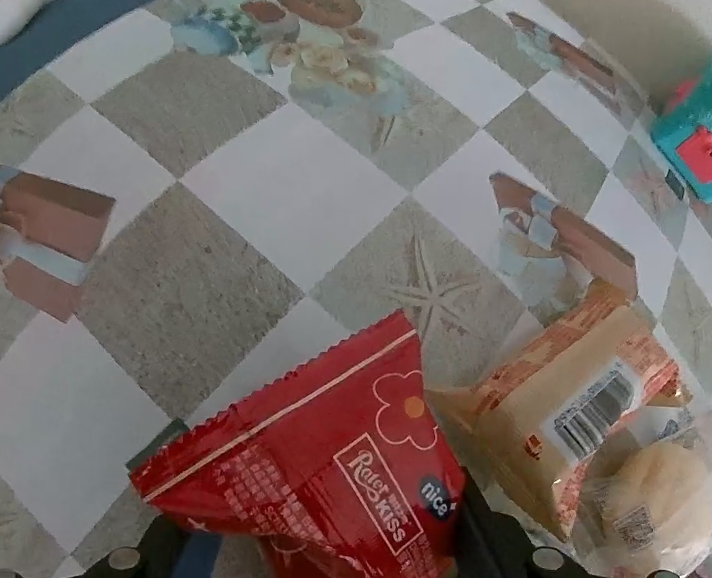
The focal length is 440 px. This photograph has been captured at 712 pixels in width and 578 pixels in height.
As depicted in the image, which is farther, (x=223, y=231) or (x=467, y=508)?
(x=223, y=231)

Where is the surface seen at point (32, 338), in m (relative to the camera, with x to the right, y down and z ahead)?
(-0.113, 0.013, 0.121)

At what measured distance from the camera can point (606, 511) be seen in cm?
13.3

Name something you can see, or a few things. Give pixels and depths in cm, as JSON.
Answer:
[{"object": "red snack bag", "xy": [334, 486], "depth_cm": 7.8}]

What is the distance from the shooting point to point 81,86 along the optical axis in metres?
0.16

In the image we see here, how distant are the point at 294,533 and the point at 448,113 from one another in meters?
0.19

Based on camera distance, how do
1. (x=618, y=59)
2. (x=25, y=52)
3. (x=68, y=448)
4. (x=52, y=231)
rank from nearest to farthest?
(x=68, y=448), (x=52, y=231), (x=25, y=52), (x=618, y=59)

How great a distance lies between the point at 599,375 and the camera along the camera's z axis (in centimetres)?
12.0

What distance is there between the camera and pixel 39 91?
154 mm

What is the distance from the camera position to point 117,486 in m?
0.11

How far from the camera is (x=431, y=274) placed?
0.539 feet

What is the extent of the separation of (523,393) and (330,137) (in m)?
0.12

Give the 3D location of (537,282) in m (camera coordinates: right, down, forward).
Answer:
(0.078, -0.005, 0.176)

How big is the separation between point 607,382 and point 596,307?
35 millimetres

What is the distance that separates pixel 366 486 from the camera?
81 millimetres

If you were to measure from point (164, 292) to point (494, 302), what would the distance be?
0.12 meters

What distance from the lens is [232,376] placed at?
0.13 metres

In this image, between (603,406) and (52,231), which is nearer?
(603,406)
